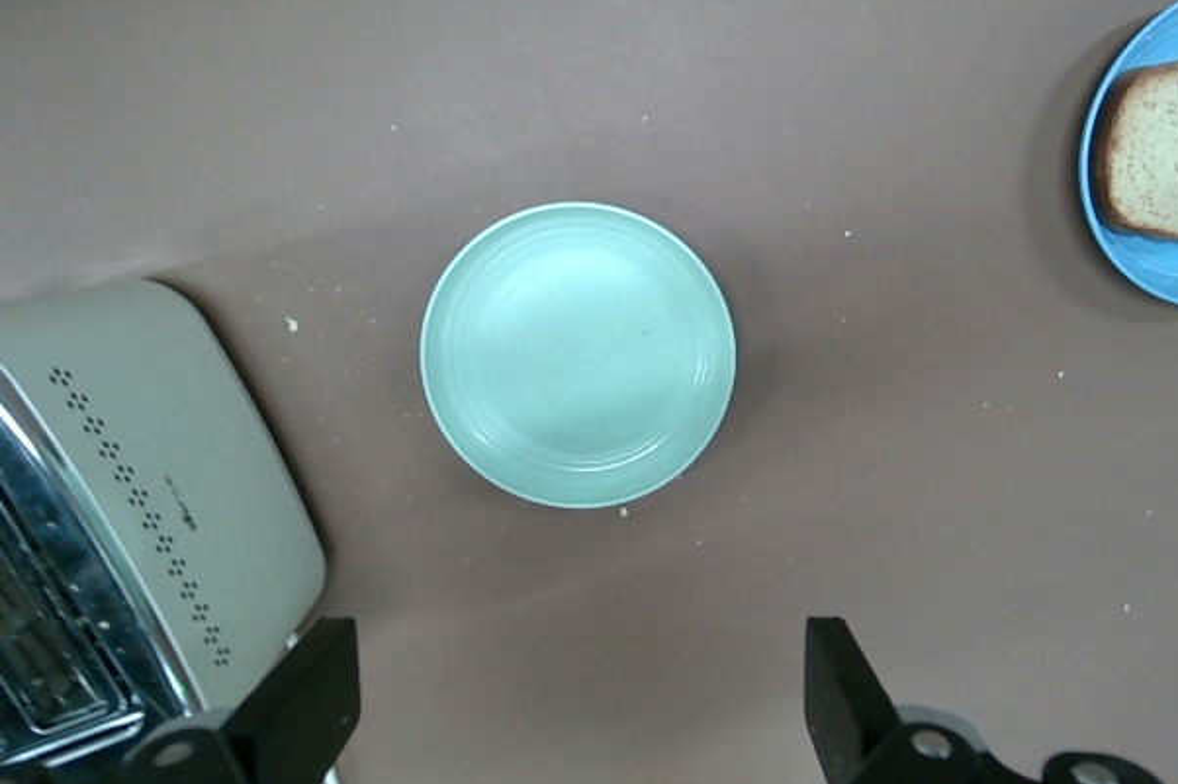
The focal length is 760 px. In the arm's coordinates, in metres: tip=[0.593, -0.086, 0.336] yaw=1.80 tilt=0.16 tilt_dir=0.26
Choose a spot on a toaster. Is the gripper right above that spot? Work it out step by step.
Toaster: at (163, 564)
Going straight down, the gripper lands at: (612, 316)
Error right in the image: about -0.216 m
Error up in the image: about -0.085 m
Image right, in the arm's axes = (cos(yaw), sin(yaw)) = (cos(1.80), sin(1.80)) = (-0.227, 0.974)
Image up, in the arm's axes = (-sin(yaw), cos(yaw)) = (-0.974, -0.227)
Move = error right * image right + error up * image up = -0.216 * (-0.227, 0.974) + (-0.085) * (-0.974, -0.227) = (0.132, -0.191) m
Goal = tip + move = (0.593, -0.086) + (0.132, -0.191) = (0.725, -0.277) m
Distance to move = sqrt(0.132^2 + (-0.191)^2) = 0.232 m
Lined up (within 0.02 m)? 0.232 >= 0.02, so no
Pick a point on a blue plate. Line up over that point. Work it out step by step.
Blue plate: at (580, 337)
Going straight down, the gripper lands at: (612, 316)
Error right in the image: about -0.022 m
Error up in the image: about -0.013 m
Image right, in the arm's axes = (cos(yaw), sin(yaw)) = (cos(1.80), sin(1.80)) = (-0.227, 0.974)
Image up, in the arm's axes = (-sin(yaw), cos(yaw)) = (-0.974, -0.227)
Move = error right * image right + error up * image up = -0.022 * (-0.227, 0.974) + (-0.013) * (-0.974, -0.227) = (0.018, -0.018) m
Goal = tip + move = (0.593, -0.086) + (0.018, -0.018) = (0.611, -0.104) m
Distance to move = sqrt(0.018^2 + (-0.018)^2) = 0.025 m
Already lined up (within 0.02 m)? 0.025 >= 0.02, so no
